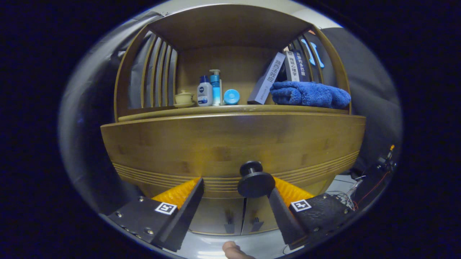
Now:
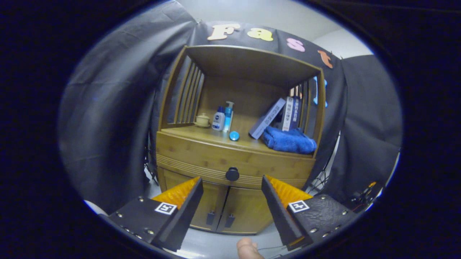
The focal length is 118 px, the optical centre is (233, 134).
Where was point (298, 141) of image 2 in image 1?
[331, 89]
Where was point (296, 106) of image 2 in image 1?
[300, 59]
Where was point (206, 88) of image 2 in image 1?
[182, 65]
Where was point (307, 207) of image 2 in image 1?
on the gripper
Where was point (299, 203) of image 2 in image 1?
on the gripper
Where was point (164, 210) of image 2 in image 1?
on the gripper
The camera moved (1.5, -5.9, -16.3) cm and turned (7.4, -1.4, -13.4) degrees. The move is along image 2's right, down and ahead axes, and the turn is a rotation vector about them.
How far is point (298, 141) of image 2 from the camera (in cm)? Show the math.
Match in image 1: (331, 89)
Lens distortion: too large to triangulate
Estimated depth ≈ 32.4 cm
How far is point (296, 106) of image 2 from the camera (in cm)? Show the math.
Match in image 1: (300, 59)
Lens distortion: too large to triangulate
Estimated depth ≈ 48.4 cm
